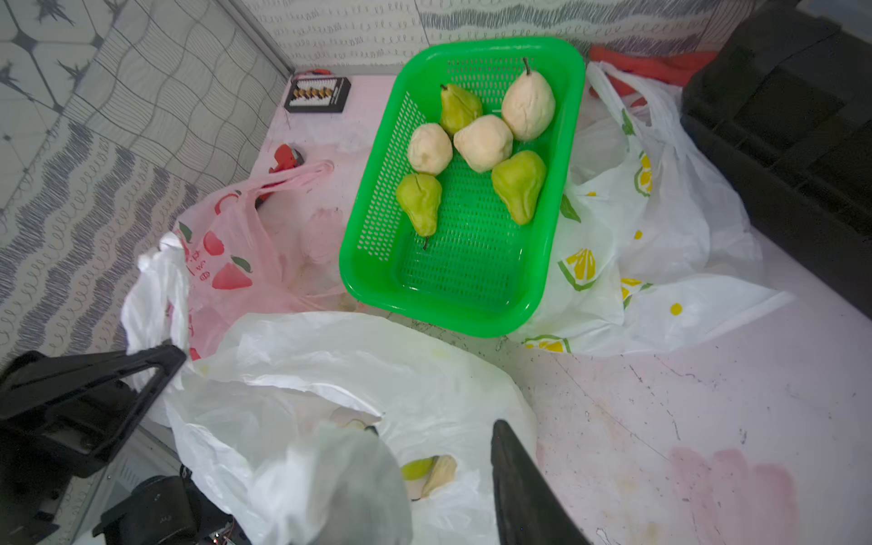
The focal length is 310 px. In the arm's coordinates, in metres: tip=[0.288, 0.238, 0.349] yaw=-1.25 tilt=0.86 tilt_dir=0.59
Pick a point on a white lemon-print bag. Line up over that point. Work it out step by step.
White lemon-print bag: pixel (655, 271)
Spot straight below the gripper: (508, 401)
Gap right in the picture: about 0.172 m
Gap up in the picture: about 0.128 m
Picture right, in the arm's axes = (cos(yaw), sin(yaw)) = (cos(-1.25), sin(-1.25)) = (0.315, -0.949)
Picture up, in the arm's axes = (-sin(yaw), cos(yaw)) = (0.949, 0.315)
Move = gap right * picture right + gap up * picture up = 0.172 * (0.315, -0.949) + 0.128 * (0.949, 0.315) = (0.176, -0.123) m
Goal = tip + move = (0.288, 0.238) + (0.176, -0.123) = (0.464, 0.115) m
Length of the move = sqrt(0.176^2 + (-0.123)^2) = 0.215 m
Lined up already (within 0.02 m)? 0.215 >= 0.02, so no
